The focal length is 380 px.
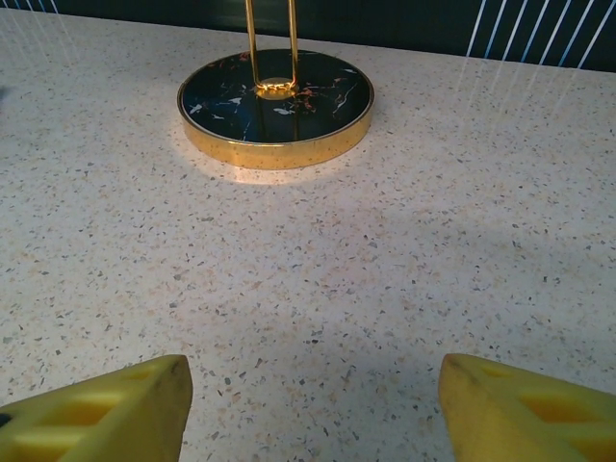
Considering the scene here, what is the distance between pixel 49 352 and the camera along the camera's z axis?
174 millimetres

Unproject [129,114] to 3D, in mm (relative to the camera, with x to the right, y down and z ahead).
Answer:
(-151, -101, 313)

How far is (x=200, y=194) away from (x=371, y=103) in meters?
0.144

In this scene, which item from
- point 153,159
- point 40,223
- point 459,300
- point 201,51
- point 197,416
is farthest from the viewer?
point 201,51

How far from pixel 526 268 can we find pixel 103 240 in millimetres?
243

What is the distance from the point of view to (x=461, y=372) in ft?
0.266

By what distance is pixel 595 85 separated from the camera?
35.0 centimetres

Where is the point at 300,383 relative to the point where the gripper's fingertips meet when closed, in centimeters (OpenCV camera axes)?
(-0.5, 3.1, 7.3)

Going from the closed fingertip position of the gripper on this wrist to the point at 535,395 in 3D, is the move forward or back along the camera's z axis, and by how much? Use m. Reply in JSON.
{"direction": "back", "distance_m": 0.023}

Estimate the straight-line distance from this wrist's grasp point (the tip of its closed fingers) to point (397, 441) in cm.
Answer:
8.2

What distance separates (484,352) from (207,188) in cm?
18.9

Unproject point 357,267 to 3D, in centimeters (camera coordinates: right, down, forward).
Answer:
(2.7, 1.8, 20.8)

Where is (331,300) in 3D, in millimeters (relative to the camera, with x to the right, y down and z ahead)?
(11, 34, 194)

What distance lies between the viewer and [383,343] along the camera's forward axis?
17.8 cm

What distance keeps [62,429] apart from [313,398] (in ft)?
0.381

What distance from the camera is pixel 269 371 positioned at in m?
0.169

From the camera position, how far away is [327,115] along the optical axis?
0.274m

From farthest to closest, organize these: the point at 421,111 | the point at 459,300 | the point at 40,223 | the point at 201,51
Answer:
the point at 201,51, the point at 421,111, the point at 40,223, the point at 459,300

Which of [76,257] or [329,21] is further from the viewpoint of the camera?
[329,21]

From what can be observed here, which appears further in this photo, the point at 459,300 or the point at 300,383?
the point at 459,300

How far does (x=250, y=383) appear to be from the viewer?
0.166m

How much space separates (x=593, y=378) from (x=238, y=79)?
304 millimetres

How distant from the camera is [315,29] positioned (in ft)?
1.365

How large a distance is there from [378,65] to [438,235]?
0.226 metres

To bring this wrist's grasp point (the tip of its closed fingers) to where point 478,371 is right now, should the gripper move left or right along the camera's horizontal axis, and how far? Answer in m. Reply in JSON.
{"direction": "right", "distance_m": 0.034}

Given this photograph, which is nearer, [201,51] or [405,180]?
[405,180]

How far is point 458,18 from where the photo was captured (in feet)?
1.246
